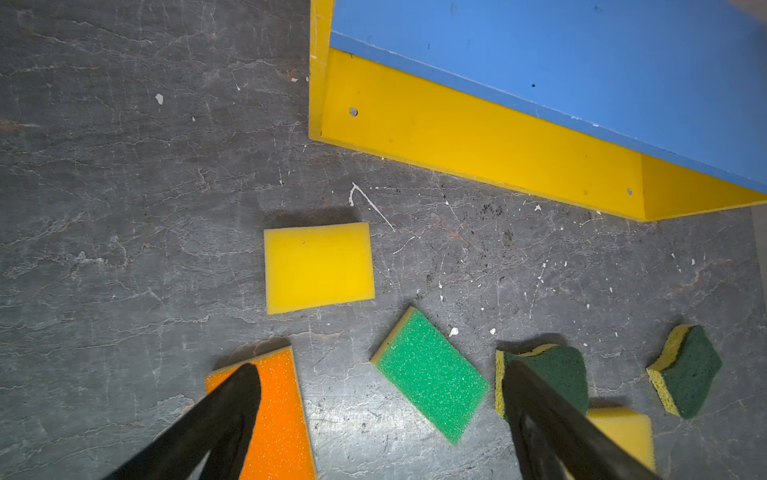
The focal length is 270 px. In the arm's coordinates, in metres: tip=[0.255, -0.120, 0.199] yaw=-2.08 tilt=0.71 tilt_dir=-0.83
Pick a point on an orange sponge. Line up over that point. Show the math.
Orange sponge: pixel (278, 419)
Going straight down, the gripper lands at: (330, 321)
Offset right in the picture: about -0.043 m
Offset up in the picture: about -0.072 m
Picture right, in the arm's axes = (cos(yaw), sin(yaw)) = (cos(-2.08), sin(-2.08)) = (-0.487, -0.873)
Picture up, in the arm's axes = (-sin(yaw), cos(yaw)) = (0.873, -0.487)
Move = offset right * picture right + offset up * picture up = -0.043 * (-0.487, -0.873) + (-0.072) * (0.873, -0.487) = (-0.042, 0.073) m
Target = tip + move = (0.255, -0.120) + (-0.042, 0.073) = (0.213, -0.047) m
Length of the move = sqrt((-0.042)^2 + 0.073^2) = 0.084 m
Lined up before moving (within 0.02 m)? 0.084 >= 0.02, so no
